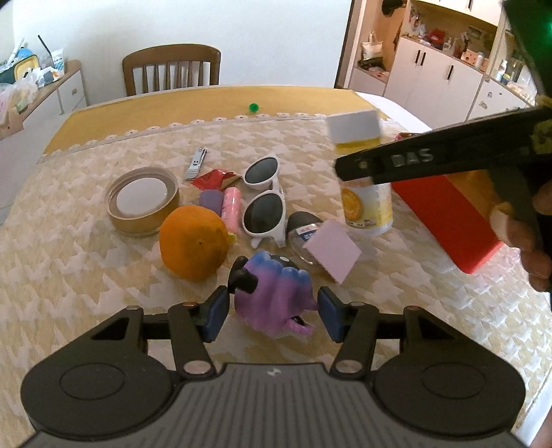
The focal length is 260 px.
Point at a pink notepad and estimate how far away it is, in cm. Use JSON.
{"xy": [332, 247], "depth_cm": 20.4}
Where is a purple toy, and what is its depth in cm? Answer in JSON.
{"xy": [271, 291], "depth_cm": 13.3}
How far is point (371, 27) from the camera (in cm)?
214.5
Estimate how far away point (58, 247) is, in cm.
18.8
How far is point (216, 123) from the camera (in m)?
0.360
